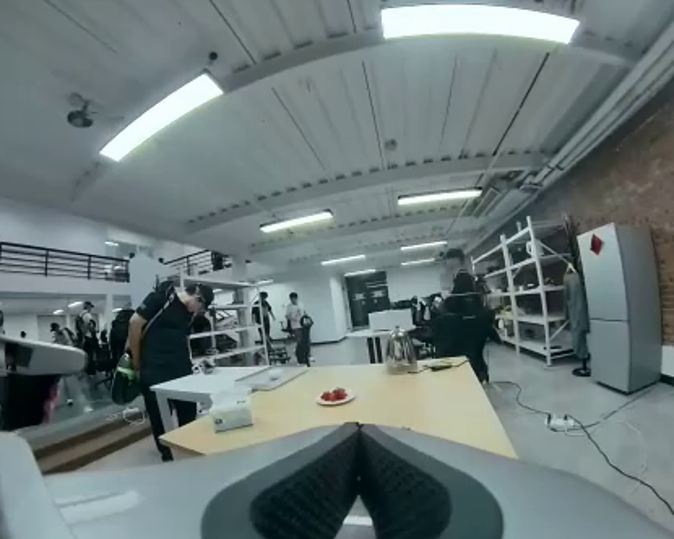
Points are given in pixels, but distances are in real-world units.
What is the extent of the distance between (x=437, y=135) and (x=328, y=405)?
2.871 m

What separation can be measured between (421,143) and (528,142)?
56.11 inches

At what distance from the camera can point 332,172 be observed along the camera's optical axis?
3163 millimetres

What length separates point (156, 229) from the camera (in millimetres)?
3486

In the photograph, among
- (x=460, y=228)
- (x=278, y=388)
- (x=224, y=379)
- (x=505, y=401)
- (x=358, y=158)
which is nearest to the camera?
(x=278, y=388)

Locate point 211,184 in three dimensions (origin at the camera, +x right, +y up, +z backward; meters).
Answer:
(-1.605, 1.115, -2.999)

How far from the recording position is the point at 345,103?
2028mm

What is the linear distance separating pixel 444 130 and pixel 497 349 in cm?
369.5

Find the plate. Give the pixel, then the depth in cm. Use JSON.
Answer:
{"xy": [333, 400], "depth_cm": 81.6}

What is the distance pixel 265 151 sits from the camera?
2.586m

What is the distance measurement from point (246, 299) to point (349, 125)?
150.28 inches

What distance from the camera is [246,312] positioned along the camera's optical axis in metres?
4.796

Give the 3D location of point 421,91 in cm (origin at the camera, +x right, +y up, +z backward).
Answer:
(69.9, 159.9, -189.1)

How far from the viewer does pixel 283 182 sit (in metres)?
3.266

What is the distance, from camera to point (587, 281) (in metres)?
1.672

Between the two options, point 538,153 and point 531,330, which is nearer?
point 538,153

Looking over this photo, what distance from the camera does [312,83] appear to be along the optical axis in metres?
1.784

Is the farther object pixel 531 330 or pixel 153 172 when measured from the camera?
pixel 531 330
